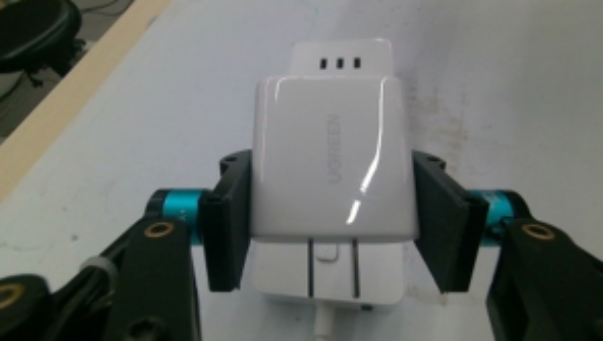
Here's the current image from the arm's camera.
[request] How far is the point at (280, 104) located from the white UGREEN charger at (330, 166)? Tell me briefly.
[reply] approx 0.027 m
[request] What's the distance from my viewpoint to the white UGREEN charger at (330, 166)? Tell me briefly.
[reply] Depth: 0.094 m.
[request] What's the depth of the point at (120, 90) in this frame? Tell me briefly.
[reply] 0.323 m.
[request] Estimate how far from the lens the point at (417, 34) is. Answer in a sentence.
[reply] The camera is 0.306 m from the point at (417, 34).
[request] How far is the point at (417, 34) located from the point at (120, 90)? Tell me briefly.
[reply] Just about 0.311 m.
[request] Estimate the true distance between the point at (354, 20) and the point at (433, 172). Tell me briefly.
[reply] Around 0.291 m, point to point.
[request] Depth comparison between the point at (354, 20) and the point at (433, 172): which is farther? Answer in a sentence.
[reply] The point at (354, 20) lies farther out.
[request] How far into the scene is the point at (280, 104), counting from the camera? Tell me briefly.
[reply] Around 0.101 m.
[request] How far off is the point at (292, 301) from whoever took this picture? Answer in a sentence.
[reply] The camera is 0.190 m from the point at (292, 301).
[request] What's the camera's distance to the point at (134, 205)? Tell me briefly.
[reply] Roughly 0.250 m from the viewpoint.
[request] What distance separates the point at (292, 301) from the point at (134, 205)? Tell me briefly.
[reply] Looks like 0.153 m.
